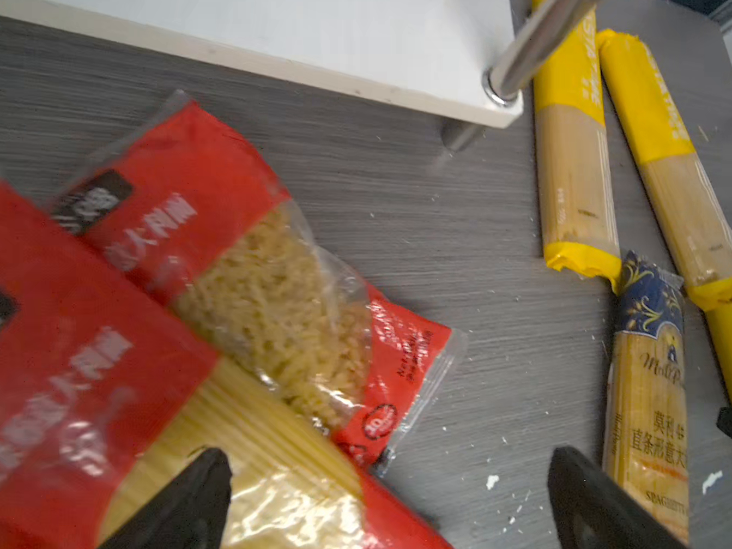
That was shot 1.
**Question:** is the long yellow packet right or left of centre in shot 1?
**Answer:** Right.

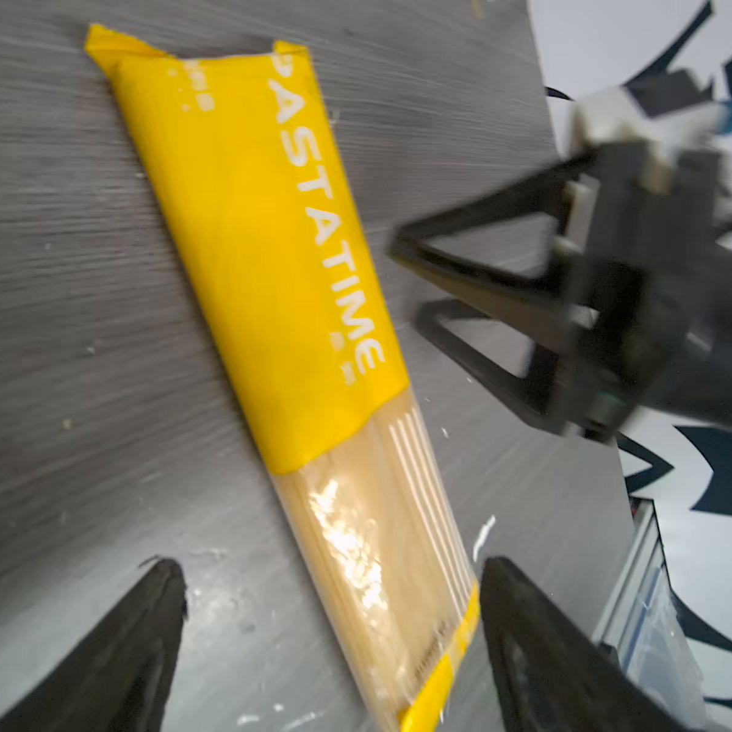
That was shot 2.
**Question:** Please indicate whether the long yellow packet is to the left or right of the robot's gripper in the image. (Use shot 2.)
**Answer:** Left.

